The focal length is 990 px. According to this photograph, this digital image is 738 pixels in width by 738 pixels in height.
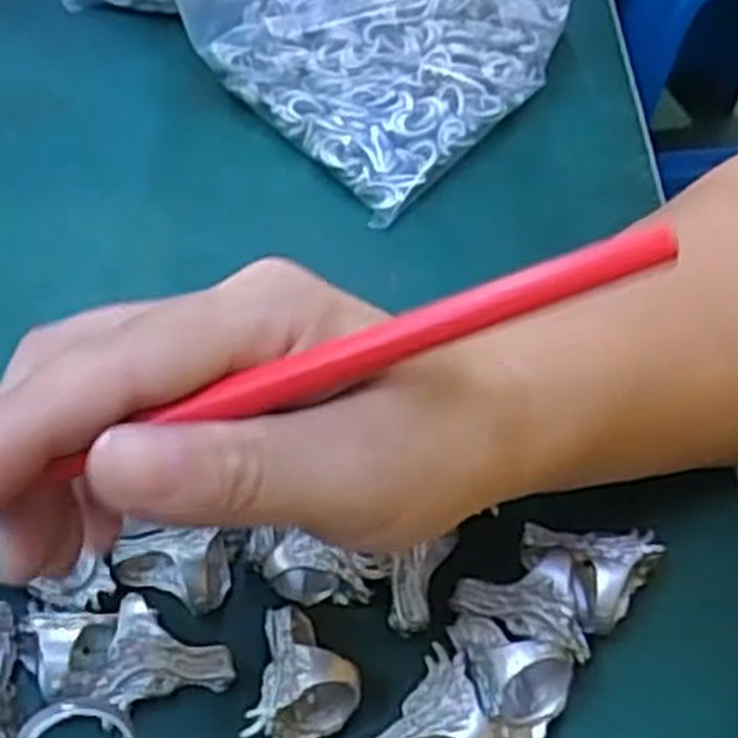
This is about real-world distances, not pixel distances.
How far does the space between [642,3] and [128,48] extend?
0.668 meters

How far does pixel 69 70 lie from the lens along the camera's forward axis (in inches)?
17.37

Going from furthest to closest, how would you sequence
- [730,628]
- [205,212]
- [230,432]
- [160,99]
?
1. [160,99]
2. [205,212]
3. [730,628]
4. [230,432]

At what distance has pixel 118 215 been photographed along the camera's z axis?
15.25 inches

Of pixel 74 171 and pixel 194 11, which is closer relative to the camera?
pixel 74 171

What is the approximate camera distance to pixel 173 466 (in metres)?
0.178

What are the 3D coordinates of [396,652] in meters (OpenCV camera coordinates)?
(0.008, 0.083, 0.290)

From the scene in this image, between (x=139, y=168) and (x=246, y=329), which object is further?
(x=139, y=168)

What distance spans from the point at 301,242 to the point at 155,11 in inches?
6.25

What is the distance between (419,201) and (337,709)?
0.672ft

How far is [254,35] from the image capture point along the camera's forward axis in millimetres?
430

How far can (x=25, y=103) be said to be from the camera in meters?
0.425

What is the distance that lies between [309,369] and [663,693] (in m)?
0.166

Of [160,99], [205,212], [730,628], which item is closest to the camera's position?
[730,628]

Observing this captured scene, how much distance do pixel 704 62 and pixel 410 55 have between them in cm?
104.2

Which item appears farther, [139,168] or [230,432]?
[139,168]

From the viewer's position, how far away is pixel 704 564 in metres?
0.313

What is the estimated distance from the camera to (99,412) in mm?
184

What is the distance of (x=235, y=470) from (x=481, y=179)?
0.253m

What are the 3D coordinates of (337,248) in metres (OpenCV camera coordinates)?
(-0.012, -0.047, 0.386)

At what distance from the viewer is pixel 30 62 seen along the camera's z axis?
442 millimetres

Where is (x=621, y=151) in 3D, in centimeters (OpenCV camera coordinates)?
(10.5, -9.1, 42.1)

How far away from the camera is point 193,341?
7.48 inches
